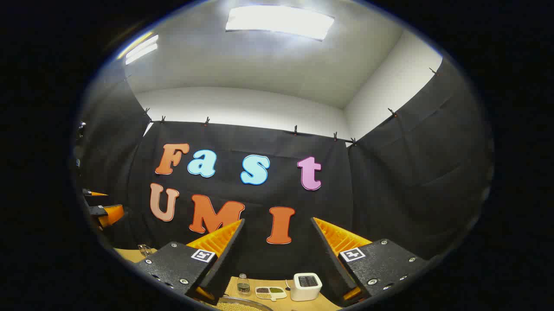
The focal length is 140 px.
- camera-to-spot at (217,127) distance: 103.3 cm
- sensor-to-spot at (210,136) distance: 99.3 cm
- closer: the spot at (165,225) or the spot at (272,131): The spot at (165,225)
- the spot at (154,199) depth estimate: 70.9 cm
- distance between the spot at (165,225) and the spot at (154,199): 22.0 cm
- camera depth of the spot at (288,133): 109.5 cm
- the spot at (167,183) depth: 78.8 cm
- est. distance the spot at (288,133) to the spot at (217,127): 57.0 cm
